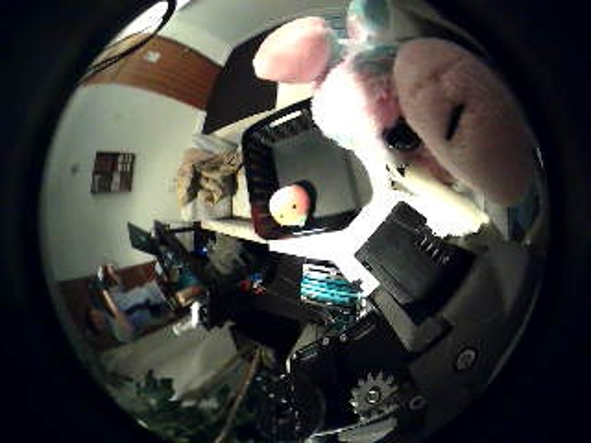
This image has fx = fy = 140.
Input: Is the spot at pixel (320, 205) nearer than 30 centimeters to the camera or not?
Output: no
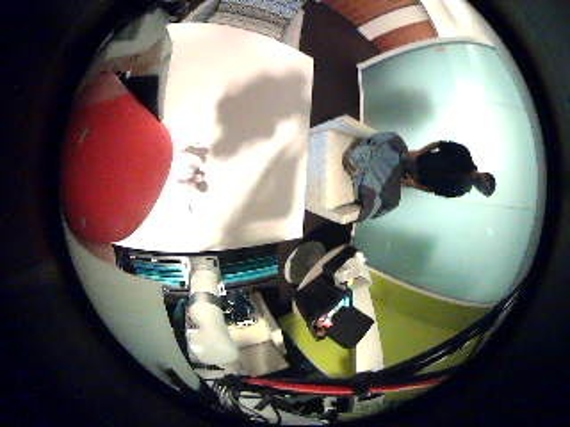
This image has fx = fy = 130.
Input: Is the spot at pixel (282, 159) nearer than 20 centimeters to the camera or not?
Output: no
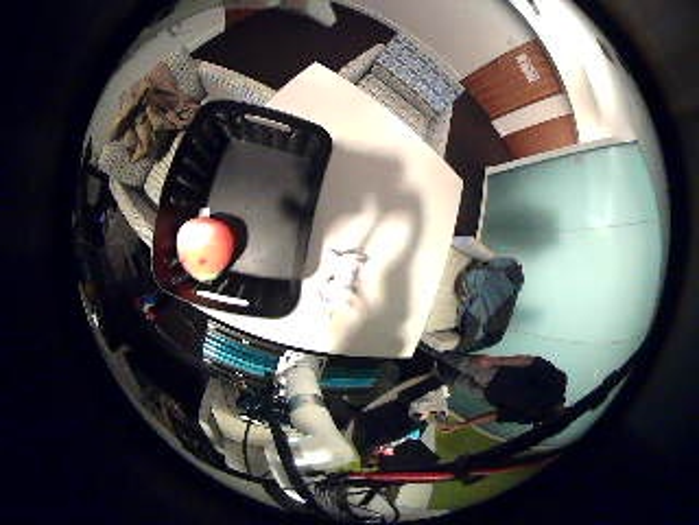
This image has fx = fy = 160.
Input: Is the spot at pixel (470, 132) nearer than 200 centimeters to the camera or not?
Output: no
